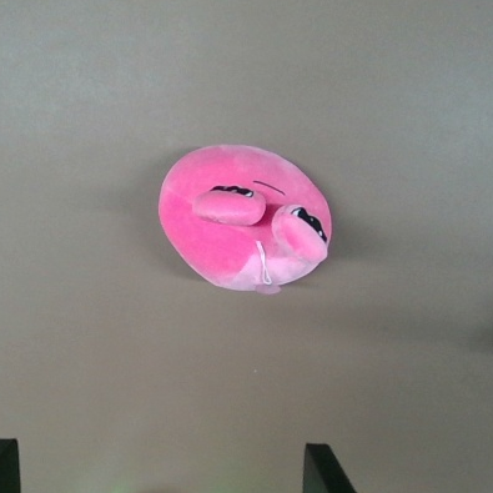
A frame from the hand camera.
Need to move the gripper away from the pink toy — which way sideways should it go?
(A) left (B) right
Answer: (A)
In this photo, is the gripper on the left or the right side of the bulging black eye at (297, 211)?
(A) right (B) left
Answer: (B)
